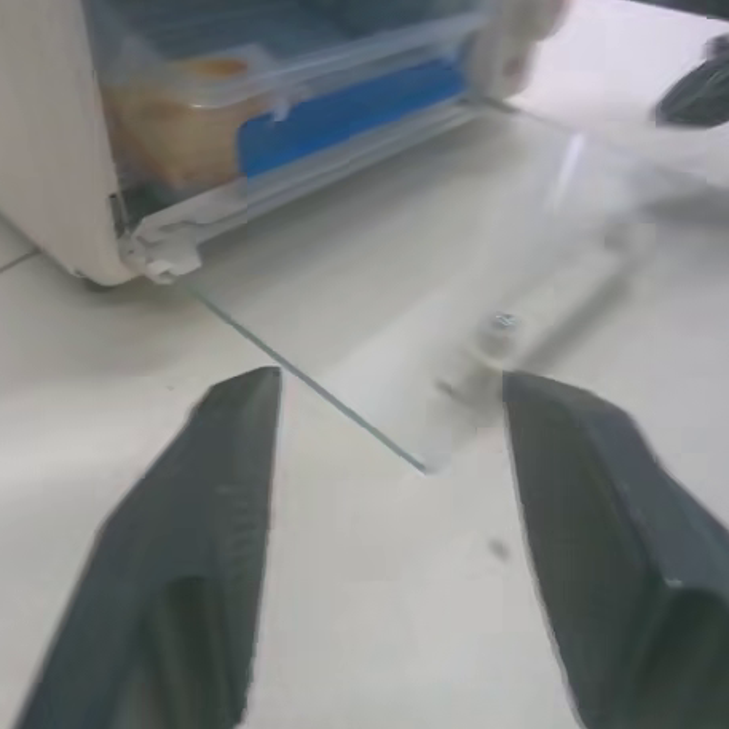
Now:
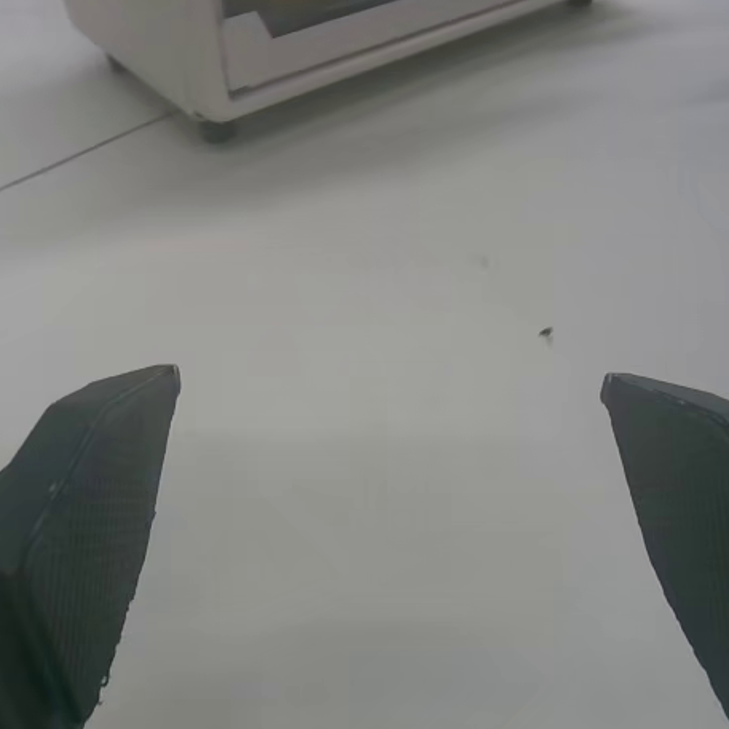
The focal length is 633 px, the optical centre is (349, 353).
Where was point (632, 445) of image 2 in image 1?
on the gripper
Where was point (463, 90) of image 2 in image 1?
[361, 225]
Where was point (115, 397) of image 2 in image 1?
on the gripper
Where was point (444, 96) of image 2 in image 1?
[342, 233]
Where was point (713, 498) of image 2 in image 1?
on the gripper
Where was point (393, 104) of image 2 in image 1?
[290, 243]
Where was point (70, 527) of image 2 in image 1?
on the gripper
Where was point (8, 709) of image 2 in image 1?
on the gripper
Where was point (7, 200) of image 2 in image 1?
out of view
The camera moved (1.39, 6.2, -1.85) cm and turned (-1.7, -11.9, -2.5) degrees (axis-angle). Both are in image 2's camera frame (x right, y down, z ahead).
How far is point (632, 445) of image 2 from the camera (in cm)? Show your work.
Match in image 1: it moves with the camera, so can't triangulate
Depth ~ 9.2 cm
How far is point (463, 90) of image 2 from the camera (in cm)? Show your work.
Match in image 1: (361, 225)
Lens distortion: small
With the camera's turn undone = (361, 225) rotated by (1.7, 11.9, 2.5) degrees = (502, 205)
Parallax in y = 205 - 90 = 115 px
Pixels from centre = 205 - 353 = -148 px
Depth = (focal length * move down - pixels from centre * move ahead) / parallax = (633 * 6.2 - (-148) * (-1.85)) / 115 = (3924.6 - 273.8) / 115 = 3650.8 / 115 = 31.7 cm
